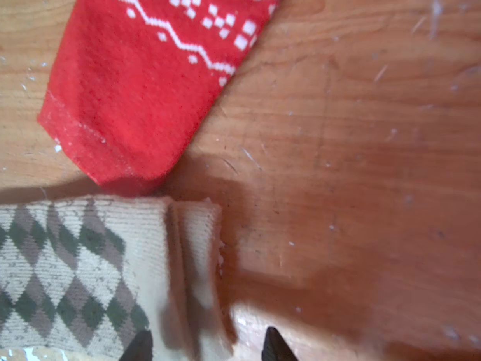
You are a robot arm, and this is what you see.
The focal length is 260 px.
If the image were rotated 180 degrees in its own plane, which side of the argyle sock at column 64, row 275 would the red snowflake sock at column 163, row 30 be on, right or left? -> left
A curtain is lowered over the photo from its top edge. Which of the argyle sock at column 64, row 275 or the red snowflake sock at column 163, row 30 gets covered first? -> the red snowflake sock
Sharing only one half of the picture, left or right, which half would mostly show the red snowflake sock at column 163, row 30? -> left
Splitting the photo down the middle, which half would be wrong to throw away if the argyle sock at column 64, row 275 is needed, right or left? -> left
